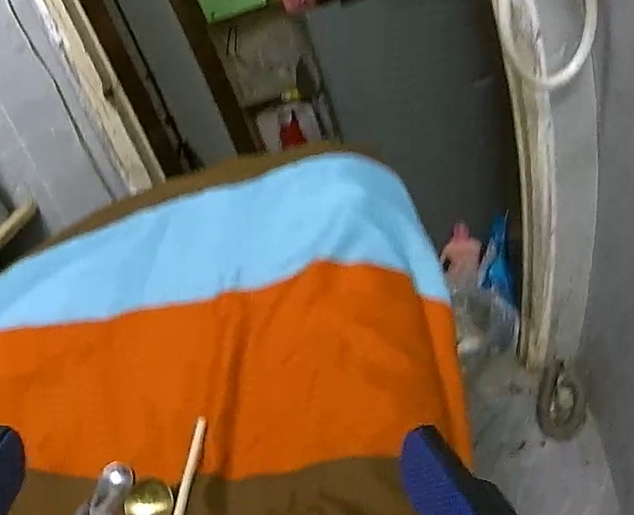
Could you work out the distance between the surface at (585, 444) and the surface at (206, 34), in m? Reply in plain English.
~1.915 m
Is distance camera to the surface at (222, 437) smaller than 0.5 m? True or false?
true
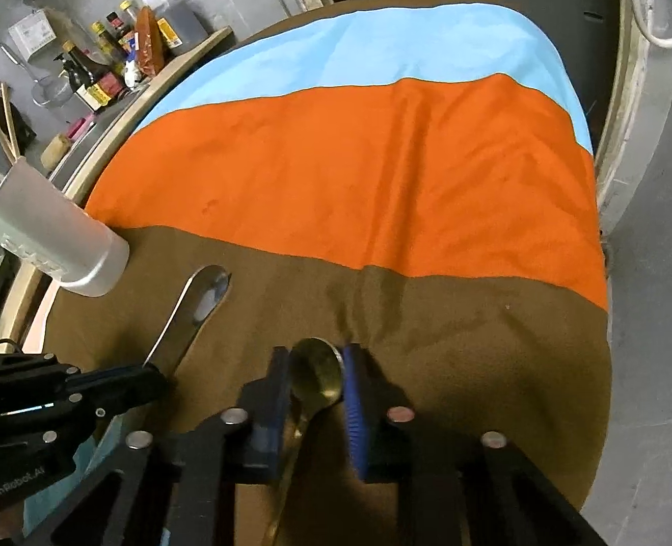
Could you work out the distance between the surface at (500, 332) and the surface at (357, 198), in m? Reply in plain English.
~0.101 m
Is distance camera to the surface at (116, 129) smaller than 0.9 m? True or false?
true
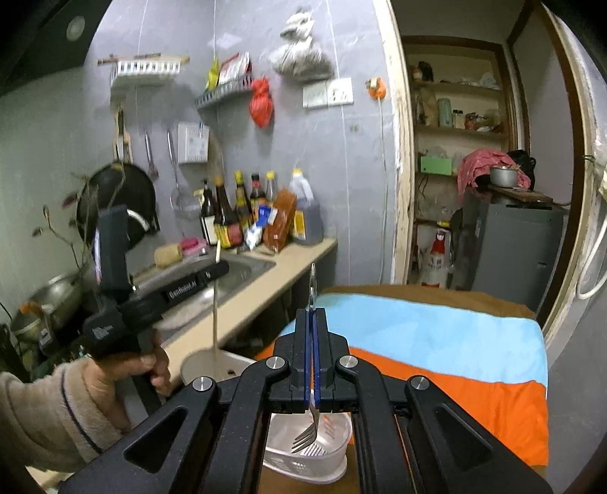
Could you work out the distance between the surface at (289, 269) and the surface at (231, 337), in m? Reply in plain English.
~0.269 m
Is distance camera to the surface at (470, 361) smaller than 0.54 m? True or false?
true
